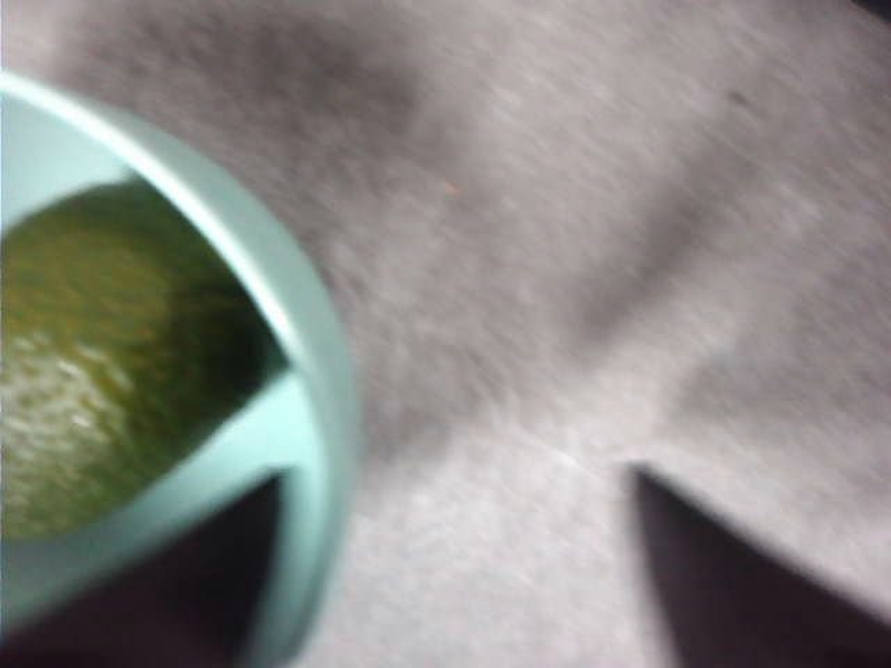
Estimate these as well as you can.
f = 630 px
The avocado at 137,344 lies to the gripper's left.
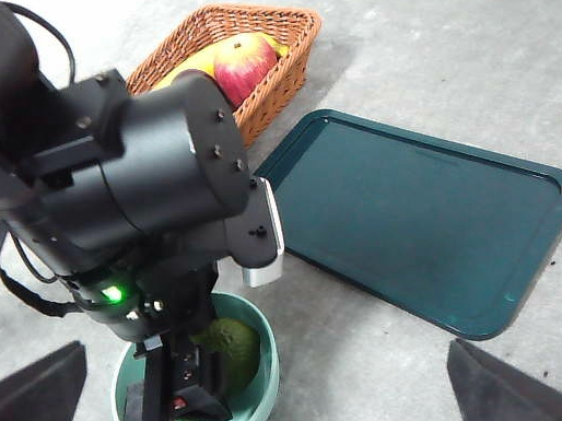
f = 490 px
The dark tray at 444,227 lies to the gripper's right.
